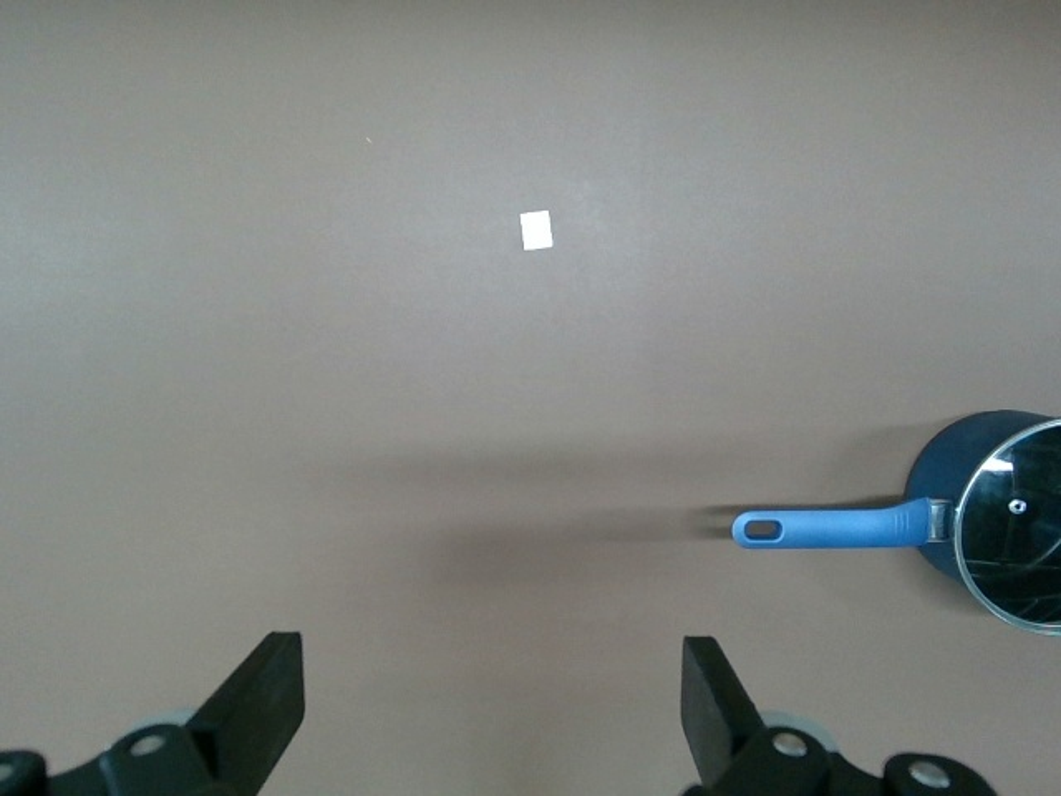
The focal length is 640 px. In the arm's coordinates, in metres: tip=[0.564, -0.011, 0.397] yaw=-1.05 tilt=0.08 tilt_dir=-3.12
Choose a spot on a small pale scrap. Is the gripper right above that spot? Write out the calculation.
Small pale scrap: pixel (536, 224)
Spot straight below the gripper: (540, 404)
Error right in the picture ≈ -0.001 m
Error up in the picture ≈ 0.154 m
Picture right, in the arm's axes = (cos(yaw), sin(yaw)) = (cos(-1.05), sin(-1.05)) = (0.498, -0.867)
Picture up, in the arm's axes = (-sin(yaw), cos(yaw)) = (0.867, 0.498)
Move = error right × picture right + error up × picture up = -0.001 × (0.498, -0.867) + 0.154 × (0.867, 0.498) = (0.133, 0.078) m
Target = tip + move = (0.564, -0.011) + (0.133, 0.078) = (0.697, 0.067) m
Length of the move = √(0.133² + 0.078²) = 0.154 m
Lined up (within 0.02 m)? 0.154 ≥ 0.02, so no
